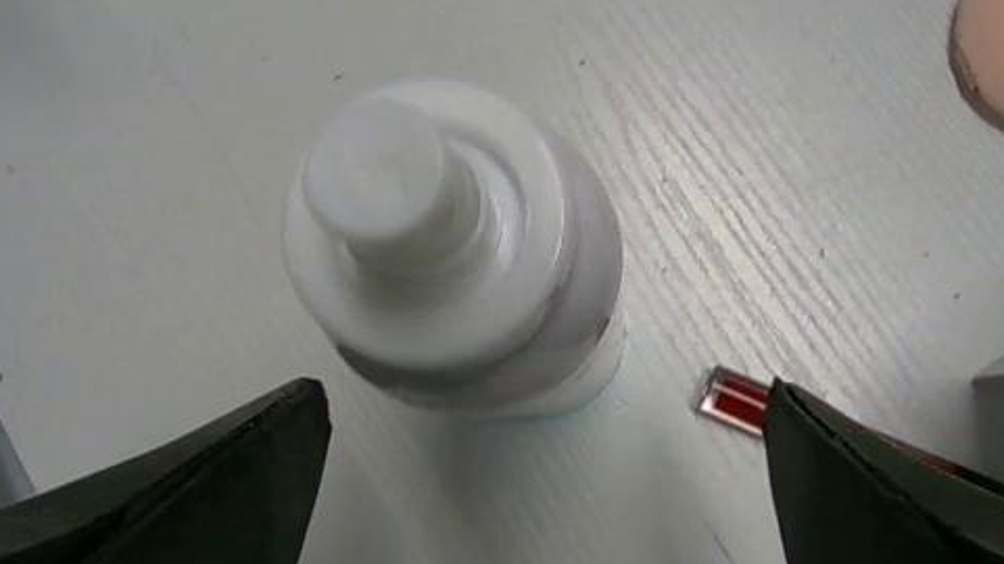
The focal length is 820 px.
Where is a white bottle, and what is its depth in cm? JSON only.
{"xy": [456, 255], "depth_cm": 8.5}
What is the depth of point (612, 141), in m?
0.233
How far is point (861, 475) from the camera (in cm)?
10.2
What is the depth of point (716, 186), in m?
0.230
